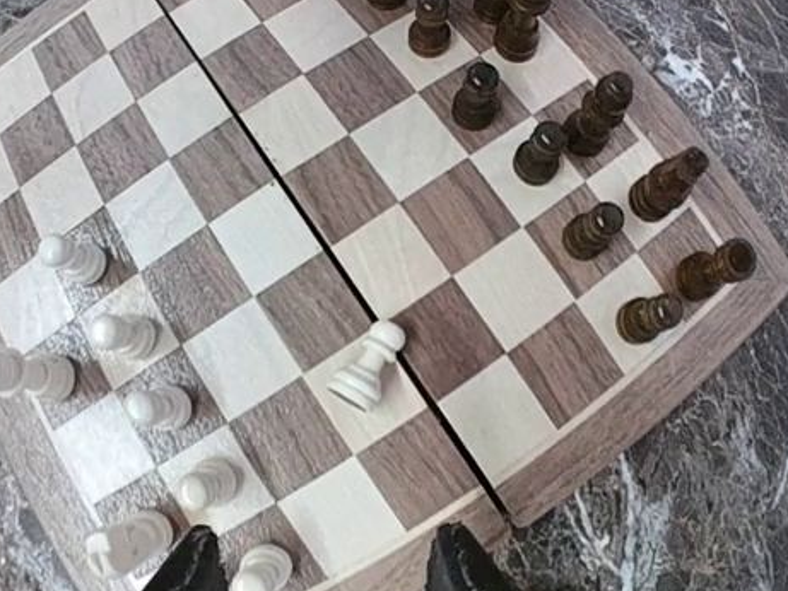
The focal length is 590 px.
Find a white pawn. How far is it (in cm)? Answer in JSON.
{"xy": [358, 383], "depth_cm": 17.4}
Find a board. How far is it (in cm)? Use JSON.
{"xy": [205, 113], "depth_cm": 21.1}
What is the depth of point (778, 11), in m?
0.226
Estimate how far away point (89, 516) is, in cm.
18.2
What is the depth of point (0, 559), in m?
0.204
